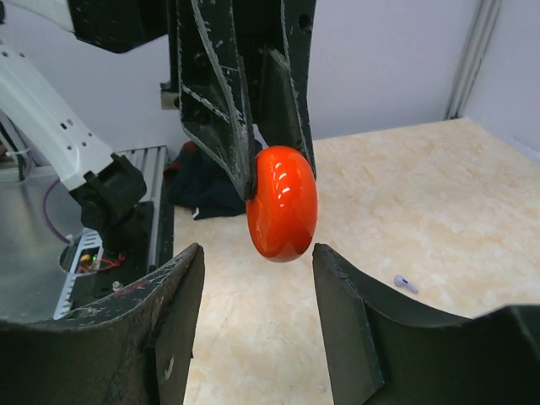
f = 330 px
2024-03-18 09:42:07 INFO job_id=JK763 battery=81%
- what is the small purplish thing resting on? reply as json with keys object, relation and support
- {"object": "small purplish thing", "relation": "on", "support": "light wooden surface"}
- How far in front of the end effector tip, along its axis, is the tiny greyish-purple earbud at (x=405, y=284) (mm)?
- approx. 122 millimetres
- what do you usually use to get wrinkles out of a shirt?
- an iron
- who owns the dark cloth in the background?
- can't tell from the photo
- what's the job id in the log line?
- JK763
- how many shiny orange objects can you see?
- there is one shiny orange object.
